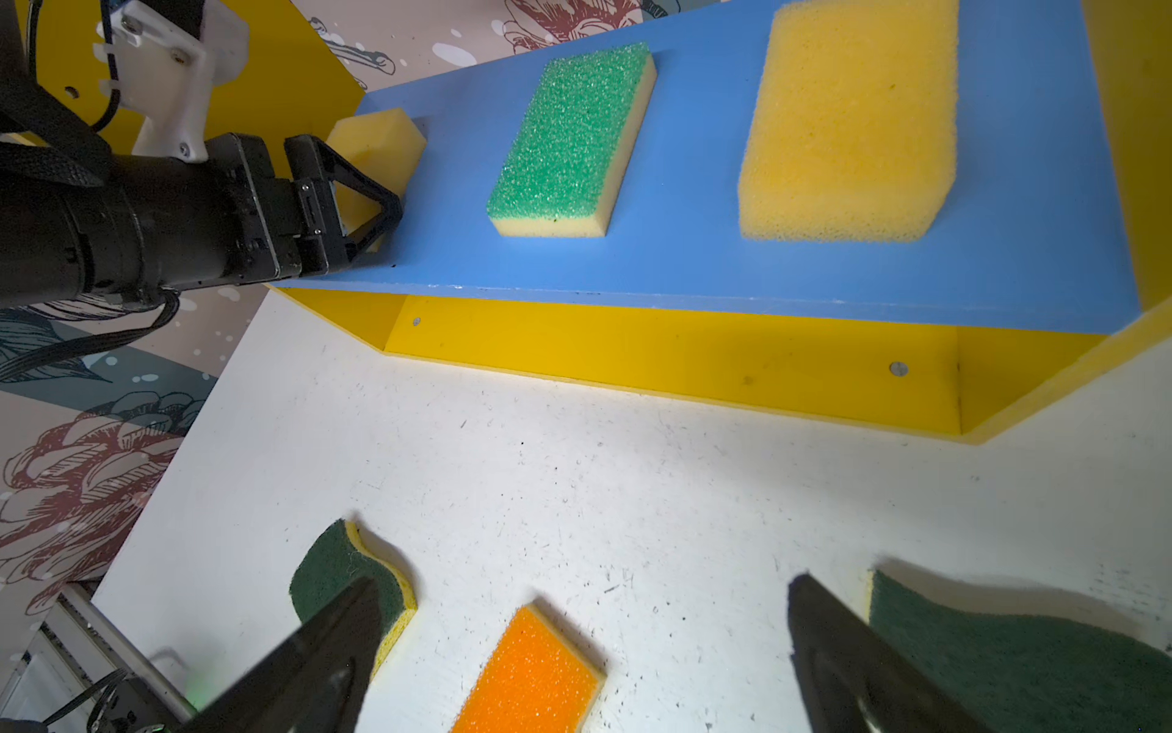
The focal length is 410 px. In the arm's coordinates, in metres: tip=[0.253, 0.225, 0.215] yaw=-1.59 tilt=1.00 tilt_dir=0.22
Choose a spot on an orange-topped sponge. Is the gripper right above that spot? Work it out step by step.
Orange-topped sponge: at (535, 691)
Going straight down, the gripper lands at: (693, 593)
Gap right in the image ≈ -0.101 m
Gap up in the image ≈ -0.050 m
Image right, in the arm's axes = (cos(yaw), sin(yaw)) = (cos(-1.59), sin(-1.59)) = (-0.019, -1.000)
Image up, in the arm's axes = (-sin(yaw), cos(yaw)) = (1.000, -0.019)
Move = gap right × image right + gap up × image up = -0.101 × (-0.019, -1.000) + (-0.050) × (1.000, -0.019) = (-0.048, 0.102) m
Target = tip + move = (0.253, 0.225) + (-0.048, 0.102) = (0.205, 0.327) m
Distance to move = √((-0.048)² + 0.102²) = 0.113 m
Lined up (within 0.02 m)? 0.113 ≥ 0.02, so no
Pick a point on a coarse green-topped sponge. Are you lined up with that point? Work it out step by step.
Coarse green-topped sponge: at (559, 181)
Going straight down, the gripper lands at: (693, 593)
Gap right in the image ≈ -0.024 m
Gap up in the image ≈ 0.180 m
Image right, in the arm's axes = (cos(yaw), sin(yaw)) = (cos(-1.59), sin(-1.59)) = (-0.019, -1.000)
Image up, in the arm's axes = (-sin(yaw), cos(yaw)) = (1.000, -0.019)
Move = gap right × image right + gap up × image up = -0.024 × (-0.019, -1.000) + 0.180 × (1.000, -0.019) = (0.180, 0.021) m
Target = tip + move = (0.253, 0.225) + (0.180, 0.021) = (0.433, 0.246) m
Distance to move = √(0.180² + 0.021²) = 0.181 m
Lined up (within 0.02 m)? 0.181 ≥ 0.02, so no
